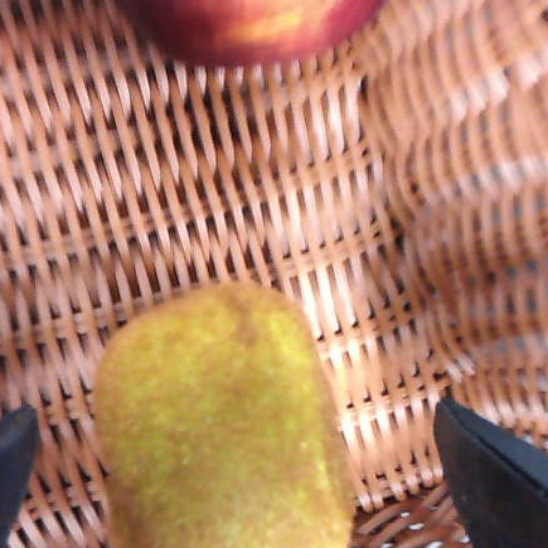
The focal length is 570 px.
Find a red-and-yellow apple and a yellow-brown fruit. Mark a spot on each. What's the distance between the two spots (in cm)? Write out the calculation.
Red-and-yellow apple: pixel (250, 9), depth ≈ 11.8 cm
Yellow-brown fruit: pixel (223, 437), depth ≈ 11.1 cm
Offset across the image ≈ 8.6 cm
Depth offset = 11.8 − 11.1 = 0.7 cm
Distance = √(offset across the image² + depth offset²) = √(8.6² + 0.7²) = 8.6 cm
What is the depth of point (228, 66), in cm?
13.5
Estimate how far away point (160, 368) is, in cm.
11.3
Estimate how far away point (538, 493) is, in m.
0.085
